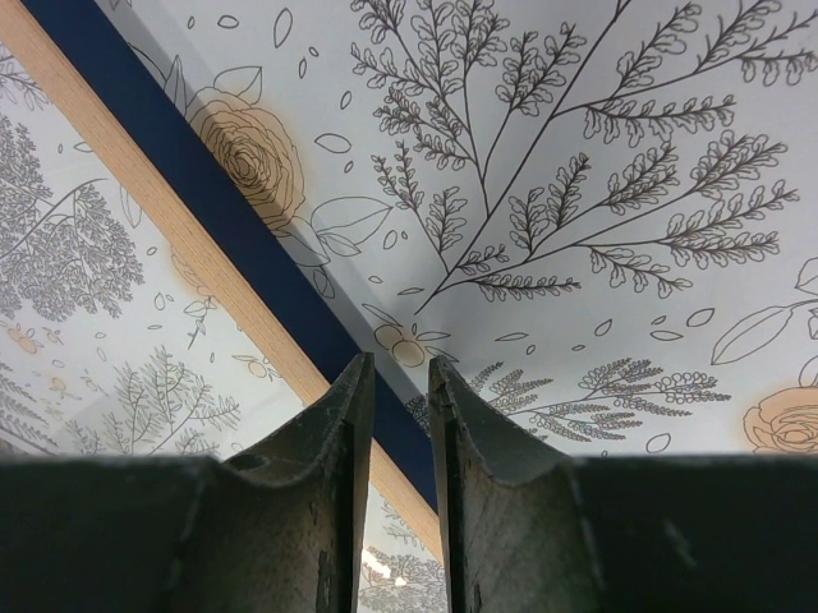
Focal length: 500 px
The dark blue strip — left of the gripper or not?
Yes
In the approach direction, what's the distance between the fingertips and the dark blue strip? (Unit: mm)
Approximately 54mm
